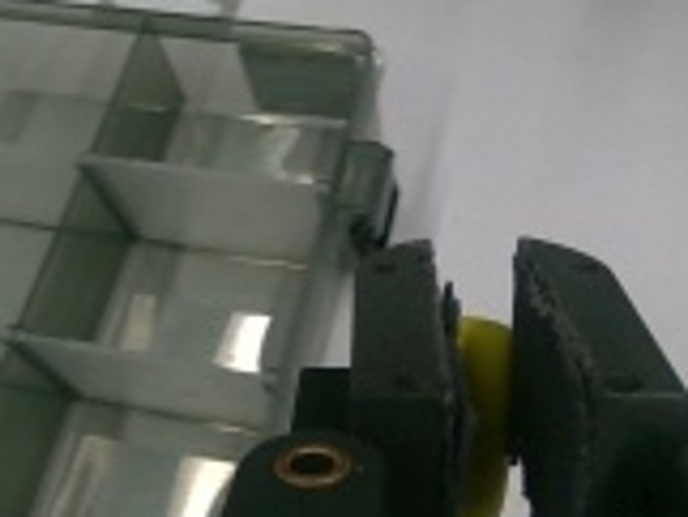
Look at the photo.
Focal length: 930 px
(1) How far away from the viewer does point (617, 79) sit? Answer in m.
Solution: From the lens, point (617, 79) is about 0.276m away.
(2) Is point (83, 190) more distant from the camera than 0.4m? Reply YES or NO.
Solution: NO
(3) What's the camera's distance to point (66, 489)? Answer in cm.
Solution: The distance between the lens and point (66, 489) is 23.4cm.
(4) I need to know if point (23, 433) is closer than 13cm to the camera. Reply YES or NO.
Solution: NO
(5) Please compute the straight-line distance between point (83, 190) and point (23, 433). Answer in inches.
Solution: In the real scene, point (83, 190) and point (23, 433) are separated by 2.4in, point to point.
